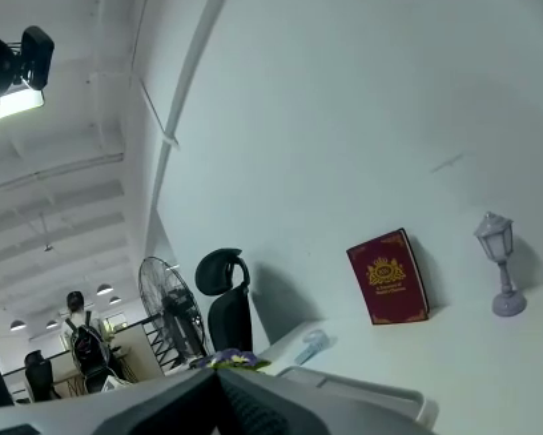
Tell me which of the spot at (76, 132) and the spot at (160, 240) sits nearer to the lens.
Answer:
The spot at (76, 132).
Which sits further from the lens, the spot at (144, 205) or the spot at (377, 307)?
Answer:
The spot at (144, 205).
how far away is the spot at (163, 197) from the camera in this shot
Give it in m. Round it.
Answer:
1.7 metres.
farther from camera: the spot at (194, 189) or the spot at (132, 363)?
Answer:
The spot at (132, 363).
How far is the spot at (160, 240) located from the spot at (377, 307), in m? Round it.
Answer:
2.9 metres.
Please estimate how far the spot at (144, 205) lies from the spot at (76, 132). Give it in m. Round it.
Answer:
1.4 metres.
